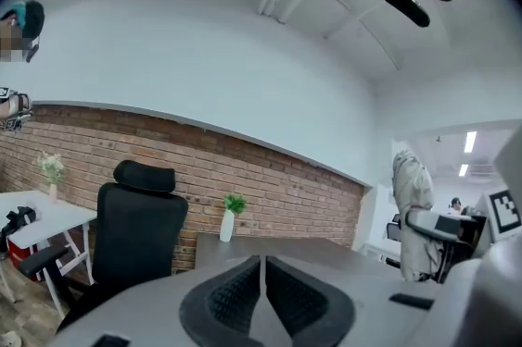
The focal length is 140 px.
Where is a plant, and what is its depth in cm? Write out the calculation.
Location: (235, 203)
Endpoints: (223, 197), (244, 208)
Size in pixels = √((244 − 223)² + (208 − 197)²) = 24 px
Actual size ≈ 14.0 cm
Distance = focal length × actual size ÷ size in pixels = 140 × 14.0 ÷ 24 = 81.7 cm
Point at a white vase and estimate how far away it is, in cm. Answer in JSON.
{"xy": [227, 225], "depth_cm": 82.8}
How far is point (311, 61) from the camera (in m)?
1.071
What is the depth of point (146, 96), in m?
0.601
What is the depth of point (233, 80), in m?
0.796
